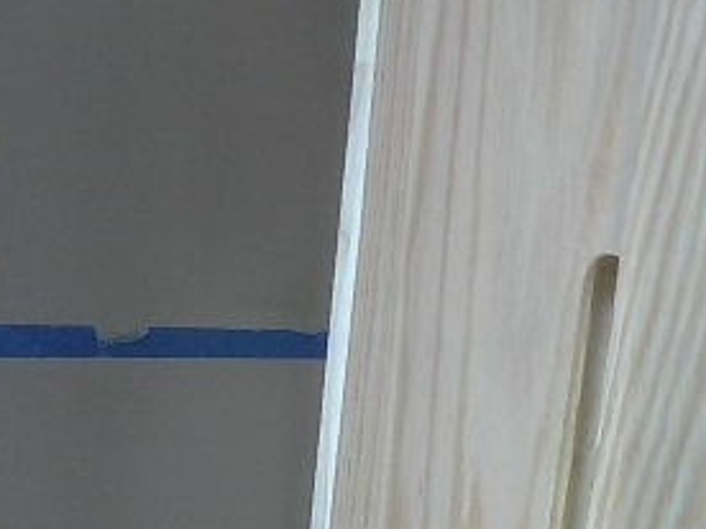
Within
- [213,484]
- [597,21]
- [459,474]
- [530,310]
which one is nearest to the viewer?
[597,21]

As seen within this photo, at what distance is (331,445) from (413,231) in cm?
8.8

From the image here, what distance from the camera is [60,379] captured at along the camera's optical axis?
0.364m

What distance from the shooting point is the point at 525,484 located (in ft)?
0.895

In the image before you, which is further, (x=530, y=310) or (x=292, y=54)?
(x=292, y=54)

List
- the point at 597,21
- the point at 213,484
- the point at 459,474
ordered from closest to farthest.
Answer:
the point at 597,21 → the point at 459,474 → the point at 213,484

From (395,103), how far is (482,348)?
89mm

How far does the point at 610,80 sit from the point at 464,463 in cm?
10.8

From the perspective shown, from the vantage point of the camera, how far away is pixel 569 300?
0.259 m

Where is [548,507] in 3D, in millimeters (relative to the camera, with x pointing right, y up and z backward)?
(44, -55, -264)

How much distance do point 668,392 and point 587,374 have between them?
0.108ft

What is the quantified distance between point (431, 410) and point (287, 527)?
10.3 centimetres

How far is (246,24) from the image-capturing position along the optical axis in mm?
368

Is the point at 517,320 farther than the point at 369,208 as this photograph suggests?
No

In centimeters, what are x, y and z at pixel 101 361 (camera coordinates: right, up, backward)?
(-7.6, -3.0, -36.8)

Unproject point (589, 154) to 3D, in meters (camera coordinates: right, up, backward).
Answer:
(0.050, 0.023, -0.253)

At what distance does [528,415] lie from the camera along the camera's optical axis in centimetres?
27.3

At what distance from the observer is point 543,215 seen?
0.269 m

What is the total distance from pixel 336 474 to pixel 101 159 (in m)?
0.121

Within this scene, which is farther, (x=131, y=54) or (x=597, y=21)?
(x=131, y=54)

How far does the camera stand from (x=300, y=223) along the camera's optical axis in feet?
1.264

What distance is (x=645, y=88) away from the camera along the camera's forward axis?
0.233 meters

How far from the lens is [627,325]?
0.233 metres
